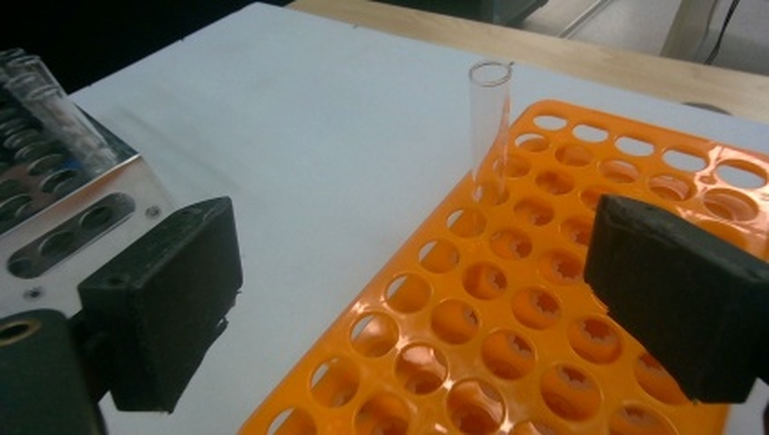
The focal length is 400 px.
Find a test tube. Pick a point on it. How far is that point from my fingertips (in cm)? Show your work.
Where the fingertips would meet: at (415, 240), depth ~ 11.2 cm
Test tube: at (490, 71), depth ~ 14.4 cm
Ahead = object depth - fingertip depth = 14.4 - 11.2 = 3.2 cm
Right of the fingertips ~ 3.0 cm
Down from the fingertips ~ -6.0 cm
Distance = sqrt(ahead**2 + right**2 + down**2) = sqrt(3.2**2 + 3.0**2 + (-6.0)**2) = 7.4 cm
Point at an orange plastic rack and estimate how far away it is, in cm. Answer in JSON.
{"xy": [476, 347], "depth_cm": 14.5}
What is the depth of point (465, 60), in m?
0.376
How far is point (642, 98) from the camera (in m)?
0.301
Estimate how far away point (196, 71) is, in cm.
44.0
